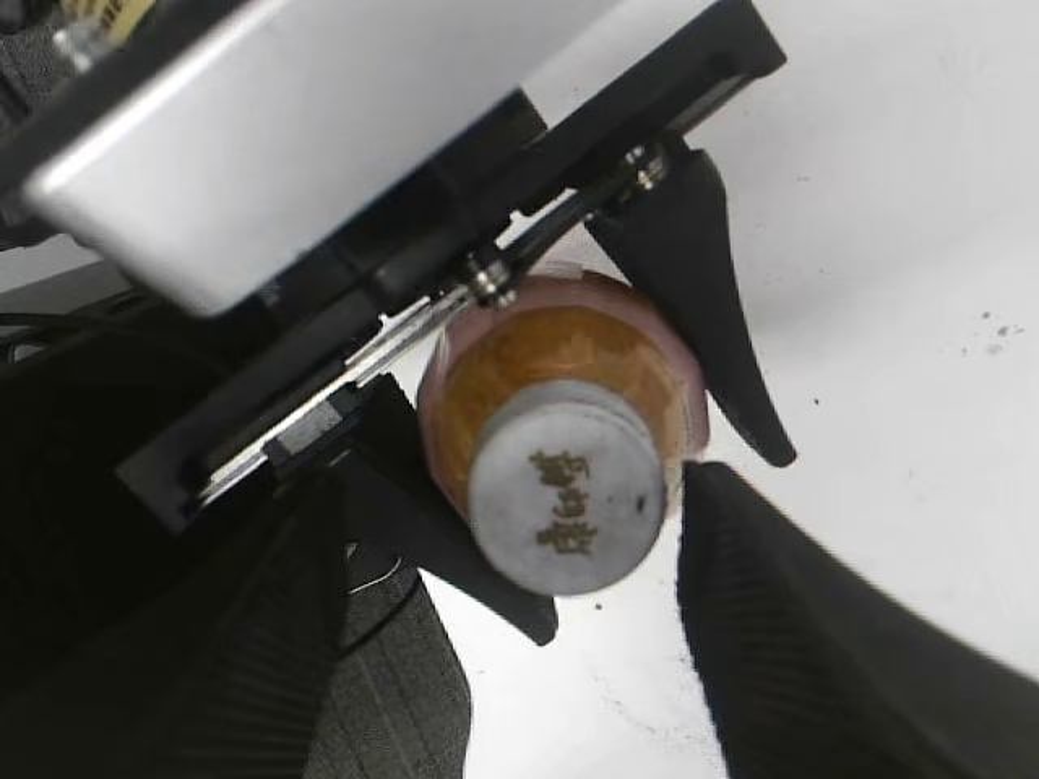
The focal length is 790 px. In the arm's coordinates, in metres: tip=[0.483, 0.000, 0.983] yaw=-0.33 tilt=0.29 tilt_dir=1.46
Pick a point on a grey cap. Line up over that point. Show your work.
Grey cap: pixel (569, 495)
Where the gripper would land: (516, 527)
Gap right in the image ≈ 0.007 m
Gap up in the image ≈ 0.007 m
Image right, in the arm's axes = (cos(yaw), sin(yaw)) = (cos(-0.33), sin(-0.33)) = (0.946, -0.324)
Image up, in the arm's axes = (-sin(yaw), cos(yaw)) = (0.324, 0.946)
Move = gap right × image right + gap up × image up = 0.007 × (0.946, -0.324) + 0.007 × (0.324, 0.946) = (0.009, 0.004) m
Goal = tip + move = (0.483, 0.000) + (0.009, 0.004) = (0.492, 0.004) m
Distance to move = √(0.009² + 0.004²) = 0.010 m
Already lined up (within 0.02 m)? 0.010 < 0.02, so yes
